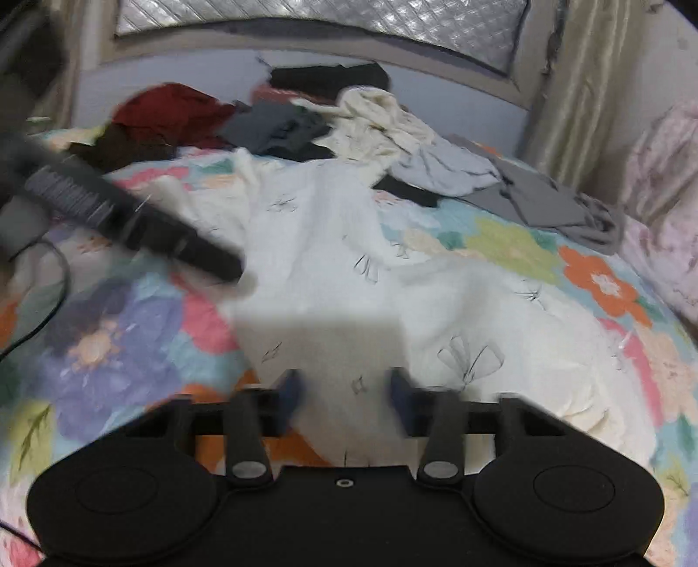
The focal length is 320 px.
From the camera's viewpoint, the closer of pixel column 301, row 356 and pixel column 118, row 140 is pixel column 301, row 356.
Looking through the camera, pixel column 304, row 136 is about 0.47 meters away.
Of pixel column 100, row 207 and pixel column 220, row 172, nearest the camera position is pixel column 100, row 207.
